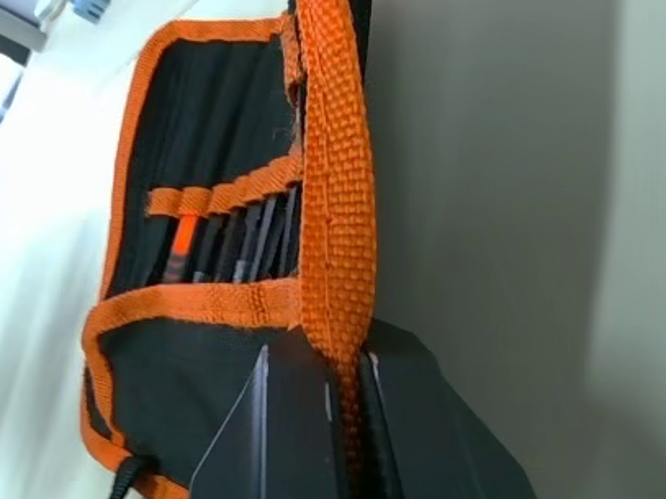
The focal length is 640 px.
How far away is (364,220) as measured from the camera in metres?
0.09

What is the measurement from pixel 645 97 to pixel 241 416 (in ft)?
0.27

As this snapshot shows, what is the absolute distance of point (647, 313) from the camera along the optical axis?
93mm

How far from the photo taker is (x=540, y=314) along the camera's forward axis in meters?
0.10

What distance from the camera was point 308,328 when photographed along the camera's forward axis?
8.3 cm

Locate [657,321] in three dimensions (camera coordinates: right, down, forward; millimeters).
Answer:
(44, 10, 92)

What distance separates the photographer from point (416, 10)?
16.3cm

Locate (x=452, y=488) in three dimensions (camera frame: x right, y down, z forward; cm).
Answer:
(1.2, 2.3, 6.2)

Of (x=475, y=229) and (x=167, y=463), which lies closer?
(x=475, y=229)

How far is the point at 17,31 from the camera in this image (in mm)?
718

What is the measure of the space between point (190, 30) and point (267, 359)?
7.84 inches

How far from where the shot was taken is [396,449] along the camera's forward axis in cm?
6.5

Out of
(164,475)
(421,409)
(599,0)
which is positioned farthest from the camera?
(164,475)

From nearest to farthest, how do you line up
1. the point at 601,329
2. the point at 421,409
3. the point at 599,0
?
the point at 421,409 → the point at 601,329 → the point at 599,0

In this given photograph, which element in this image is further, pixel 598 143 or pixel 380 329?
pixel 598 143

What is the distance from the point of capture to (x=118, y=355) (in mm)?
210

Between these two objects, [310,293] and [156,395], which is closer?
[310,293]

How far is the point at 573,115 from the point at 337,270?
5.6 centimetres

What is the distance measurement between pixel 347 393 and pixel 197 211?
5.34 inches

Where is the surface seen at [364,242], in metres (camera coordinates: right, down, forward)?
(0.004, -0.001, 0.087)

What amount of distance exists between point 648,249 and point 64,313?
0.29m

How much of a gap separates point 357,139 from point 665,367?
0.05 m

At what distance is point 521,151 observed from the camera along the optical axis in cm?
11.9
